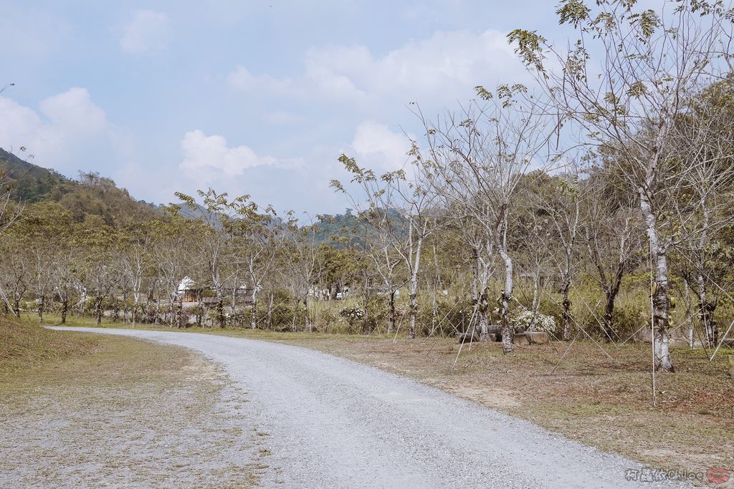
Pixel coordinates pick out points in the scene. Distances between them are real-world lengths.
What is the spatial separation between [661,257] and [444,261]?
22.8 m

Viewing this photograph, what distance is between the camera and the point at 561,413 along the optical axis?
8.70 m

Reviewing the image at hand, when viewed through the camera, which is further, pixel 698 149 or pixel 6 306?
pixel 6 306

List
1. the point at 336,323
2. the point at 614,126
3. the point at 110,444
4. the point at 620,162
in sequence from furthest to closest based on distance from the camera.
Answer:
the point at 336,323, the point at 620,162, the point at 614,126, the point at 110,444

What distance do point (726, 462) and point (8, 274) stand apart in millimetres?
45243

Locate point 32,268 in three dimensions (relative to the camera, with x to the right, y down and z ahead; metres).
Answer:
(-25.18, 1.78, 38.72)

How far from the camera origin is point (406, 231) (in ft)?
85.3

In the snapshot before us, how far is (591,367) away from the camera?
13.7 m

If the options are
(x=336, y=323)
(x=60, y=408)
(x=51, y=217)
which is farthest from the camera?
(x=51, y=217)

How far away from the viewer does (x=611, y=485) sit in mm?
5301

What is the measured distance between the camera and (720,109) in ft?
40.2

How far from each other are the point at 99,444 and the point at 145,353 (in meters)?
12.3

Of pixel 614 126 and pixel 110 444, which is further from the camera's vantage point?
pixel 614 126

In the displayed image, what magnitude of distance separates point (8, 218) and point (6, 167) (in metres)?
12.9

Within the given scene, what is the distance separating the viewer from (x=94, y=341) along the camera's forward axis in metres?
22.7

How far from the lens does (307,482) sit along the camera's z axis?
5496 millimetres

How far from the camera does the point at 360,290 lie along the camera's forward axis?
37219 millimetres

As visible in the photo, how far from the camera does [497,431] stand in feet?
24.7

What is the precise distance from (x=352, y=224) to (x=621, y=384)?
23900 mm

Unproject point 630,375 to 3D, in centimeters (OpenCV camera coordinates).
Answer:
(592, 295, 1156)

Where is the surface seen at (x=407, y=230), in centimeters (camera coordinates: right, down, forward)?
(204, -69, 2592)

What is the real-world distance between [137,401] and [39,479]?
4.48 meters
